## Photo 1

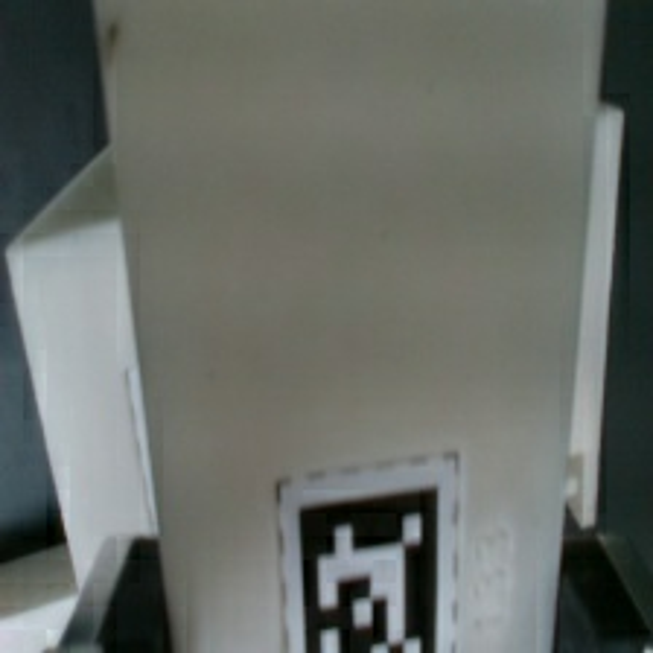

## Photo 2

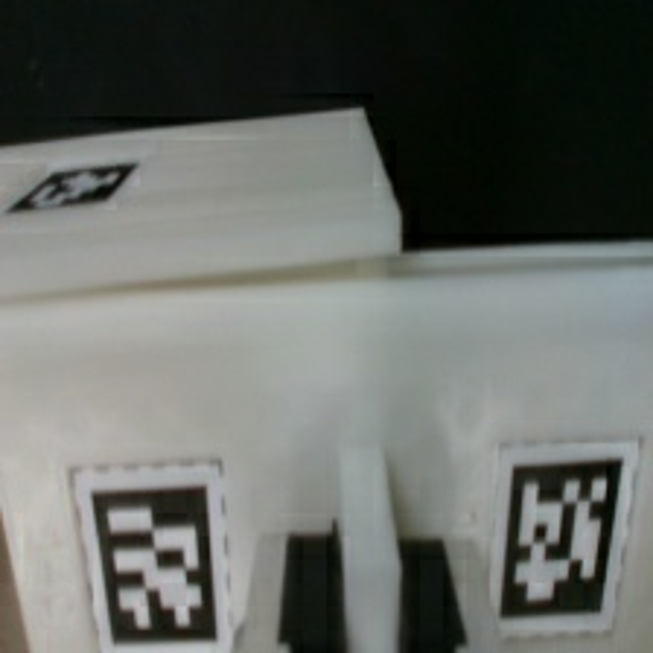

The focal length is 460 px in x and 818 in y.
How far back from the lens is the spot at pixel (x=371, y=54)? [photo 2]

From the lens, the spot at pixel (x=371, y=54) is about 119 mm away.

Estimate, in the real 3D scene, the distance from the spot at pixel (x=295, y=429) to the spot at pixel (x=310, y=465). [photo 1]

A string stretched from the spot at pixel (x=295, y=429) to the spot at pixel (x=310, y=465) would measure 4 mm.

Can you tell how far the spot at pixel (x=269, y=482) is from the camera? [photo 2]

Looking through the camera, the spot at pixel (x=269, y=482) is about 71 mm away.

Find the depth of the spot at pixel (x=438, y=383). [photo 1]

Looking through the camera, the spot at pixel (x=438, y=383) is about 70 mm away.

